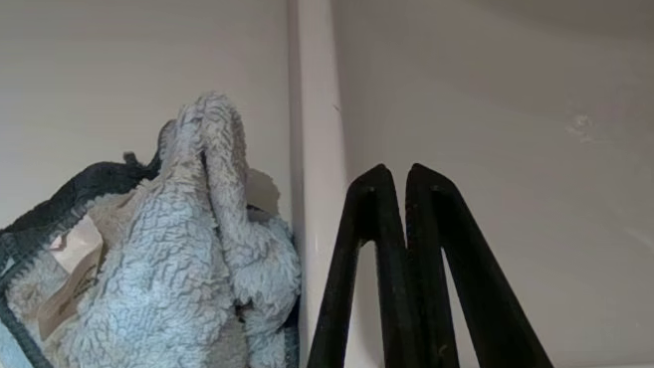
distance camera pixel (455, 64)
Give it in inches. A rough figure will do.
16 in.
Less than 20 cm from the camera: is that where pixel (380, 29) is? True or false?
False.
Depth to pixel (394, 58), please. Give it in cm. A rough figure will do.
41 cm.
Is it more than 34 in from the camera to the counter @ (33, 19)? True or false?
False.
